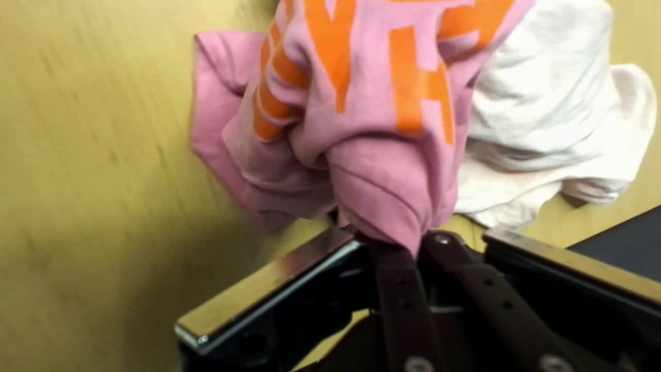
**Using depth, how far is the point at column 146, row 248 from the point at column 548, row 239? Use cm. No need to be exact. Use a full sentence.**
The actual distance between the point at column 146, row 248 and the point at column 548, row 239 is close to 41 centimeters.

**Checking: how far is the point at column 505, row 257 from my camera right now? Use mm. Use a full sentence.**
Measured from the camera, the point at column 505, row 257 is 118 millimeters away.

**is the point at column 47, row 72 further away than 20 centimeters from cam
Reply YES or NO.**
YES

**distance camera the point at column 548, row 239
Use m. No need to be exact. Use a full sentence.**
The z-distance from the camera to the point at column 548, row 239 is 0.42 meters.

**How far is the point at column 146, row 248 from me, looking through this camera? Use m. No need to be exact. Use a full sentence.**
Along the camera's viewing axis, the point at column 146, row 248 is 0.29 meters out.

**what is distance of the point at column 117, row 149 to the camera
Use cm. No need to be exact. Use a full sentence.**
The distance between the lens and the point at column 117, row 149 is 26 centimeters.

